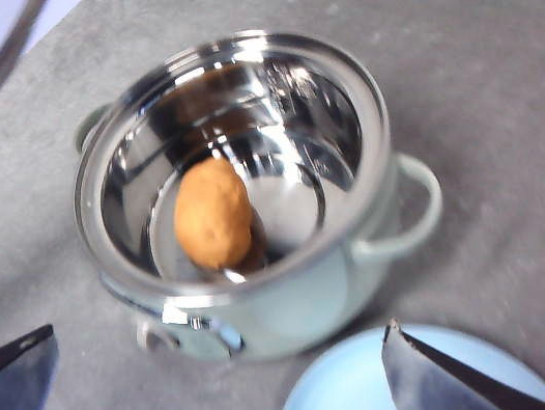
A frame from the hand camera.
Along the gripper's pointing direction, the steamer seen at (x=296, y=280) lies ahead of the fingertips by fourteen centimetres.
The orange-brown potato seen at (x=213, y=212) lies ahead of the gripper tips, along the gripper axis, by twenty-three centimetres.
